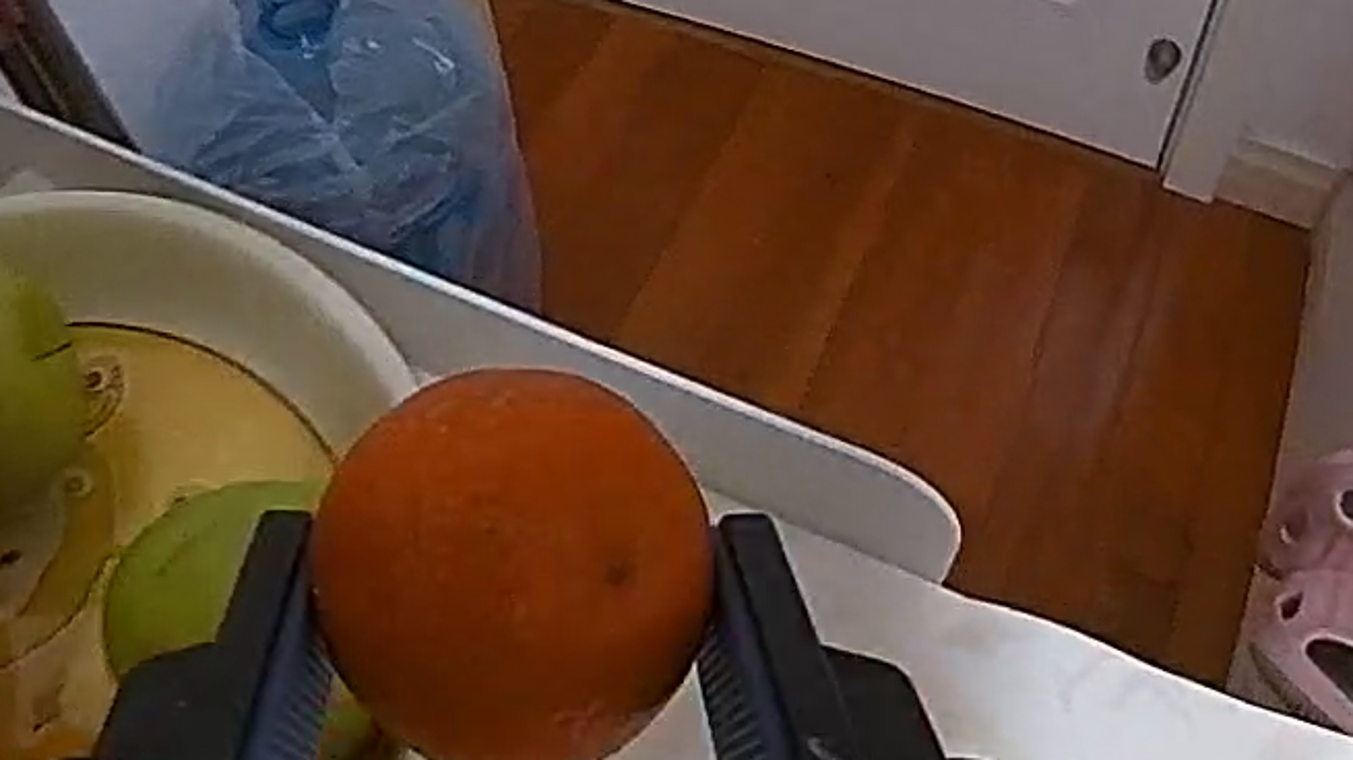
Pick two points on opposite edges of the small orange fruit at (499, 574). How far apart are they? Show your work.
True size ≈ 3.6 cm
Edges: (310, 574), (709, 574)
Apparent size = 709 − 310 = 399 px
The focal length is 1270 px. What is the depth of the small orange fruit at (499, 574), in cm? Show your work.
Distance = focal length × true size / apparent size = 1270 × 3.6 / 399 = 11.5 cm
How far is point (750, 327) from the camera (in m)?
1.14
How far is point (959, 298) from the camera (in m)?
1.13
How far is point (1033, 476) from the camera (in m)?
1.01
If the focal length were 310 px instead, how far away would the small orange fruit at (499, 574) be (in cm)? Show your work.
Distance = focal length × true size / apparent size = 310 × 3.6 / 399 = 2.8 cm
